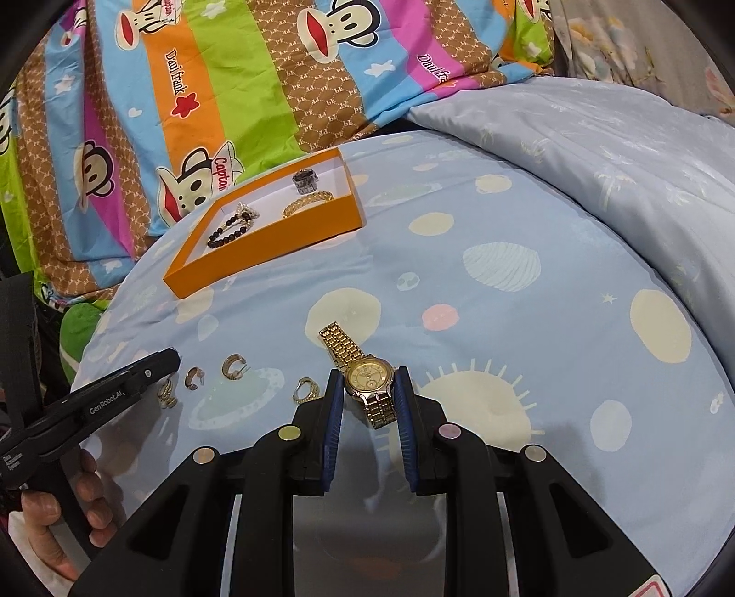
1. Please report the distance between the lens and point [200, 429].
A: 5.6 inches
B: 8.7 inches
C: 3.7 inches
A
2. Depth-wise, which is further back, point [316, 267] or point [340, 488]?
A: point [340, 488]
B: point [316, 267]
B
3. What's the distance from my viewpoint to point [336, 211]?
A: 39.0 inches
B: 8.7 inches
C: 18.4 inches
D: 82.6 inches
B
